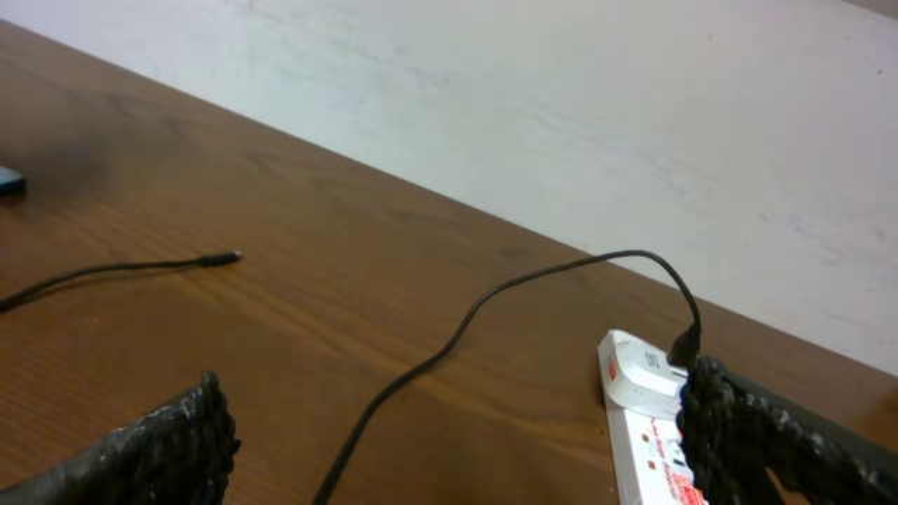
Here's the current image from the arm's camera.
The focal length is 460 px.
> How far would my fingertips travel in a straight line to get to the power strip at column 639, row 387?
about 10.8 inches
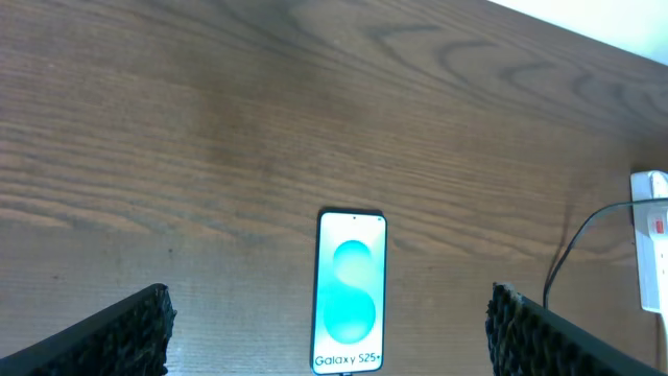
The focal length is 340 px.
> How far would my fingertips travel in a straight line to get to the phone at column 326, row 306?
about 9.8 inches
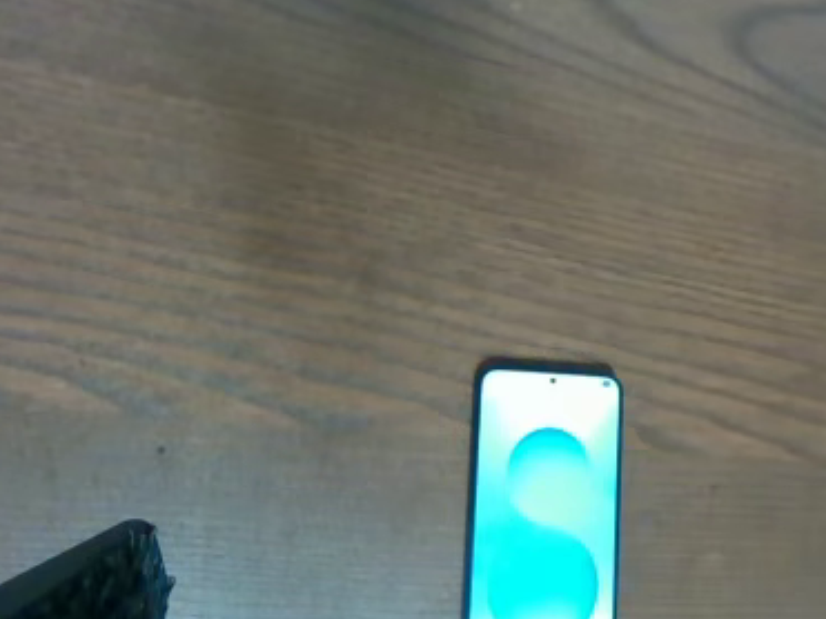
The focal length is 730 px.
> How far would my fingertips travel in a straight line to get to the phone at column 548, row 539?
about 10.1 inches
